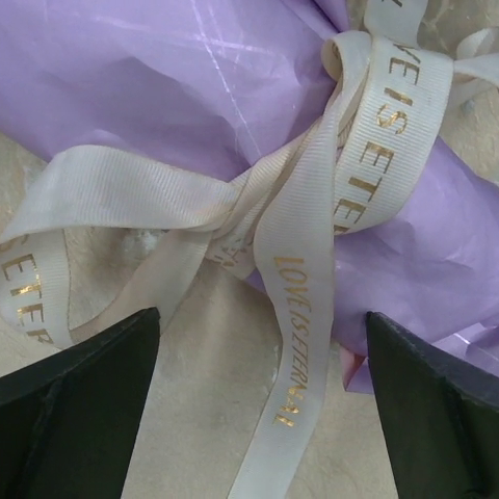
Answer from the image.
> Tap the bouquet at (264, 134) on its side farthest from the ribbon at (341, 179). Does it scoot right or left as the camera sees it?
right
> If the ribbon at (341, 179) were knocked directly away from the bouquet at (264, 134), would it slide toward the left or right edge of the picture?
right
